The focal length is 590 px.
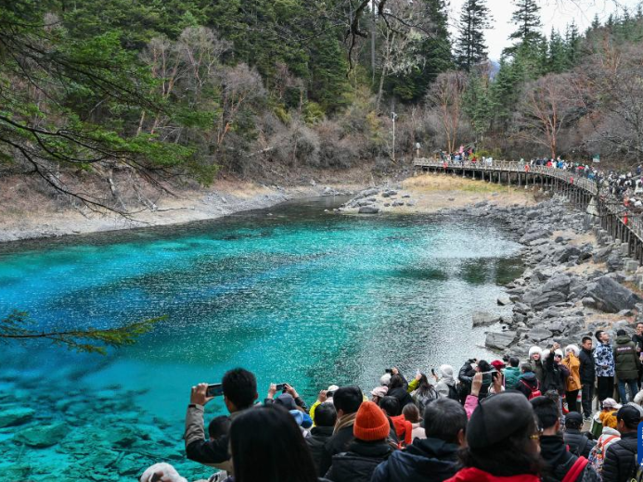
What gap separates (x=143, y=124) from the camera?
32.5 metres

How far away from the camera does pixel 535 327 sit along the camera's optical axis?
1368 cm

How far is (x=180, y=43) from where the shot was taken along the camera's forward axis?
114 ft

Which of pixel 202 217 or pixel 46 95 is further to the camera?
pixel 202 217

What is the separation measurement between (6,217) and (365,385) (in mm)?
22520

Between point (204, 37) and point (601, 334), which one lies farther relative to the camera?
point (204, 37)

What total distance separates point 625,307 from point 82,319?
13.4 meters

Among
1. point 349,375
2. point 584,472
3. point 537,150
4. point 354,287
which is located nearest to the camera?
point 584,472

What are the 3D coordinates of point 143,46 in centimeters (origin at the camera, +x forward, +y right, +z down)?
(3594, -1098, -1198)

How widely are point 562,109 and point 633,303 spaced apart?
33.1 m

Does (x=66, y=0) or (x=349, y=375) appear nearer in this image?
(x=66, y=0)

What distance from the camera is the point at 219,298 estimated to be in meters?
17.4

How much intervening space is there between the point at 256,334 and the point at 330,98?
1618 inches

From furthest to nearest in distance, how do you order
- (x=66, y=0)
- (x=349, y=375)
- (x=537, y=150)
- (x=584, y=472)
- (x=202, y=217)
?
(x=537, y=150) → (x=202, y=217) → (x=349, y=375) → (x=66, y=0) → (x=584, y=472)

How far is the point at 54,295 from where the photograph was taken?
1757 centimetres

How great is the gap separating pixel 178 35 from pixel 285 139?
1304 cm

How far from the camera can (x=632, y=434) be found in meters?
4.06

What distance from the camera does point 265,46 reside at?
43.1m

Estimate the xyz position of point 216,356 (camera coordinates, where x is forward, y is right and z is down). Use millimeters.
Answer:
(12721, -2283, 2514)

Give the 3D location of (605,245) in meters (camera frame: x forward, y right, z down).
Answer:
(21.22, 10.16, 0.15)

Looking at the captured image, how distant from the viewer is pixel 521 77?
48225 mm

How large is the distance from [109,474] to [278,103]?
43.5m

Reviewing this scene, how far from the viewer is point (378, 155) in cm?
5421
